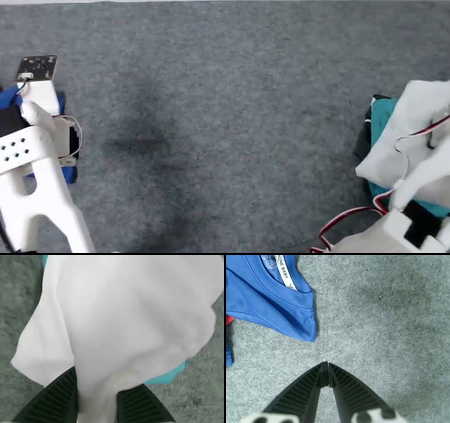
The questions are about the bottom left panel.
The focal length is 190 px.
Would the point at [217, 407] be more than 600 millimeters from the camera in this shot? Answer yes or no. No
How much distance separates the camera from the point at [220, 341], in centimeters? 25.8 centimeters
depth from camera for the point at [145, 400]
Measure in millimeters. 96 millimeters
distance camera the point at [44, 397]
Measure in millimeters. 93 millimeters
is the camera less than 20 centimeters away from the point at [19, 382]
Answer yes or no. No
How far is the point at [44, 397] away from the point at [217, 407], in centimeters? 27.7 centimeters
